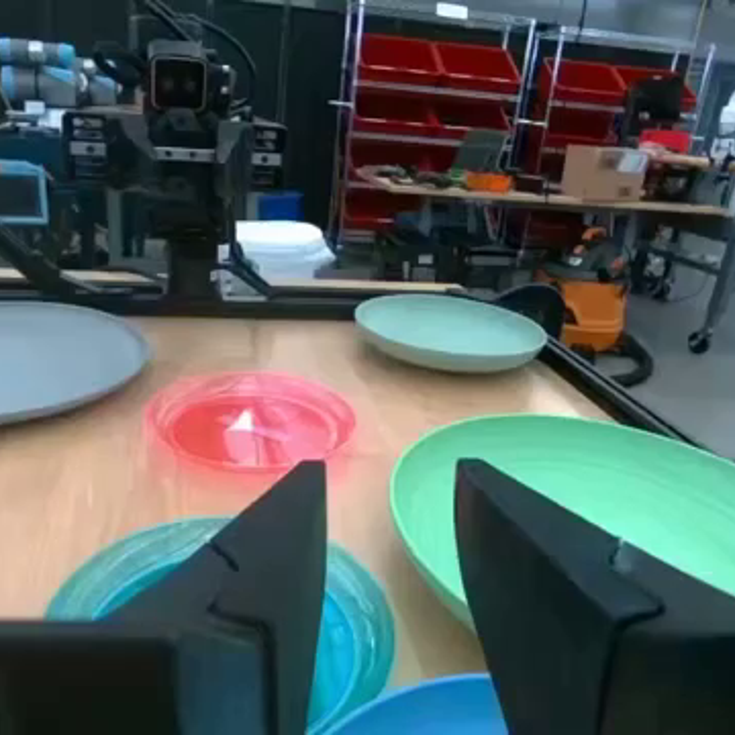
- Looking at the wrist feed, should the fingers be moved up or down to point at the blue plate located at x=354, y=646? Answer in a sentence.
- The answer is down.
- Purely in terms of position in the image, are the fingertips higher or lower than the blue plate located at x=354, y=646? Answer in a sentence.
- The fingertips are higher in the image.
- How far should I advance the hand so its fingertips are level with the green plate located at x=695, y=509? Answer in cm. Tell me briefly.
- About 26 cm, forward only.
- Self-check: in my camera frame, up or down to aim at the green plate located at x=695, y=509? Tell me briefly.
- In the picture, down.
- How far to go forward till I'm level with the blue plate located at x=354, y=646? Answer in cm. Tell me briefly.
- About 15 cm, forward only.
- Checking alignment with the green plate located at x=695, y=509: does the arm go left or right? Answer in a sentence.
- Pretty sure it's right.
